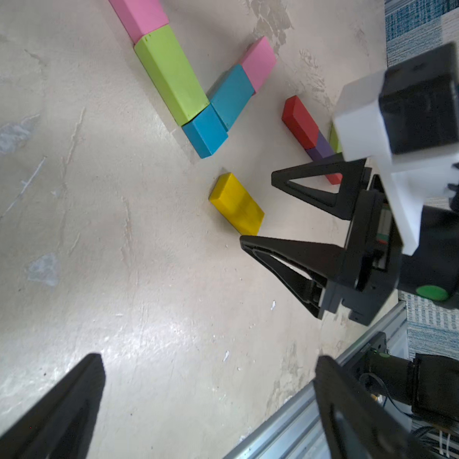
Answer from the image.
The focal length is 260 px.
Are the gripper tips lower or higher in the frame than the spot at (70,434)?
higher
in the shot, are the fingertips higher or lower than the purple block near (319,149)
lower
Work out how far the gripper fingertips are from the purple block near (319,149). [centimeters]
31.4cm
